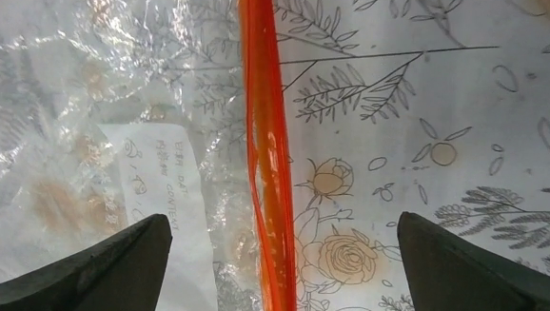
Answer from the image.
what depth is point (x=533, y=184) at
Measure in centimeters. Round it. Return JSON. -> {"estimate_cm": 15}
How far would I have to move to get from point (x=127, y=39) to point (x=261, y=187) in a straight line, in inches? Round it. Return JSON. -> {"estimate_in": 4}
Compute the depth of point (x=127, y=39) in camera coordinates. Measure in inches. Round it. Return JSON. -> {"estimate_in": 8}
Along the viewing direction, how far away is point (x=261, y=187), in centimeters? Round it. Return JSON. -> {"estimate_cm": 18}
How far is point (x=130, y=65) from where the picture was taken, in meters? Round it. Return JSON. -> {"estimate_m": 0.20}
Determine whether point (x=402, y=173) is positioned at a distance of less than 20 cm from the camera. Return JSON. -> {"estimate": true}
